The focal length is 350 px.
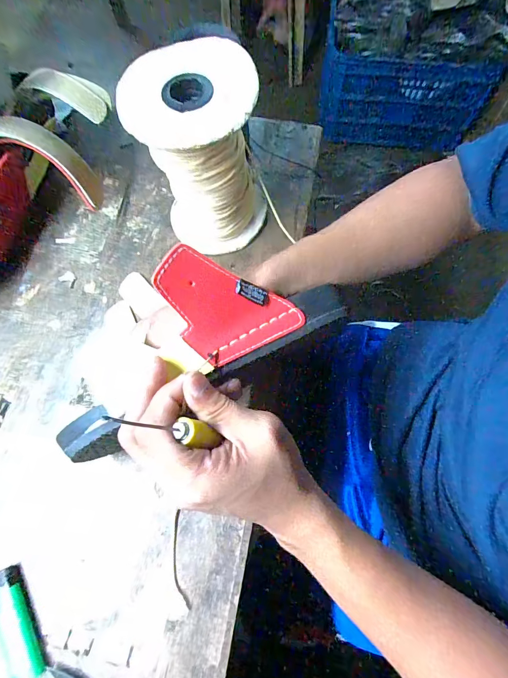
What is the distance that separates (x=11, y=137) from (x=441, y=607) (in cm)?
49.8

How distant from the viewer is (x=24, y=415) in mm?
324

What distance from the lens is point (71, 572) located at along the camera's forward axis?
28.4 cm

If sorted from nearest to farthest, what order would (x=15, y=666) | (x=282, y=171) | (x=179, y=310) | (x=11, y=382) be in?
(x=179, y=310), (x=15, y=666), (x=11, y=382), (x=282, y=171)

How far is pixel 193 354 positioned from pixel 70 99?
0.910ft

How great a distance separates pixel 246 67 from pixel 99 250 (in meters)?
0.229

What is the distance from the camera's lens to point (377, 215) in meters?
0.301

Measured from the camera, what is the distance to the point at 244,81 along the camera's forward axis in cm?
24.4

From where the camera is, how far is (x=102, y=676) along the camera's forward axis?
258 millimetres

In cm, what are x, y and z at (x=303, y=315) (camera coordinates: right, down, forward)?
(3.7, -1.8, 25.9)

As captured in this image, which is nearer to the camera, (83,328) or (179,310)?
(179,310)

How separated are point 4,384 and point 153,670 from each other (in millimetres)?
272

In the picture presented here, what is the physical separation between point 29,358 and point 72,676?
0.259 metres

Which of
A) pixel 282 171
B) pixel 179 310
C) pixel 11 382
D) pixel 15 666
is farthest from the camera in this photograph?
pixel 282 171

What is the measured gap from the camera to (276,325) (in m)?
0.254

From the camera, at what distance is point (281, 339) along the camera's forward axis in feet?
0.830

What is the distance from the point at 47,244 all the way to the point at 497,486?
505 millimetres

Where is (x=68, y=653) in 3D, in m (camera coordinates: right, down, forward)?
(-0.141, 0.239, 0.264)

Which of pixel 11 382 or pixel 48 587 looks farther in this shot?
pixel 11 382

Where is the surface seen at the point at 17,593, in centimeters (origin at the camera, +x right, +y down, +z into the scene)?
(-18.5, 19.9, 27.2)

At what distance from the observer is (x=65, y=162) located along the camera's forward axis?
32.5 centimetres

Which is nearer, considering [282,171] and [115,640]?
[115,640]

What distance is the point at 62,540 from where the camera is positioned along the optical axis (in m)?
0.291
